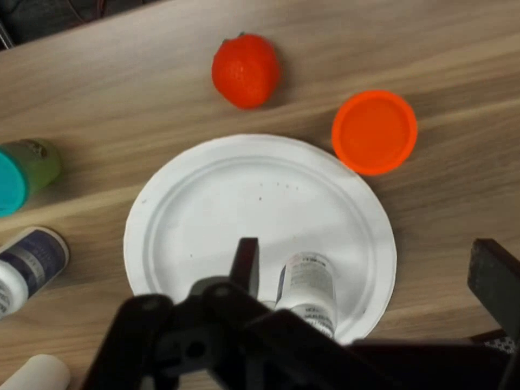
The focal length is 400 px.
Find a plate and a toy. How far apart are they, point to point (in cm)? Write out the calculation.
Plate: pixel (213, 211), depth ~ 32.4 cm
Toy: pixel (246, 72), depth ~ 24.4 cm
Offset across the image ~ 9.5 cm
Depth offset = 32.4 - 24.4 = 8.0 cm
Total distance = sqrt(offset across the image**2 + depth offset**2) = sqrt(9.5**2 + 8.0**2) = 12.4 cm
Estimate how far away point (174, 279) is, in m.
0.35
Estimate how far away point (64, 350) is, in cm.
39.2
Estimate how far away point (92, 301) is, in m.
0.37
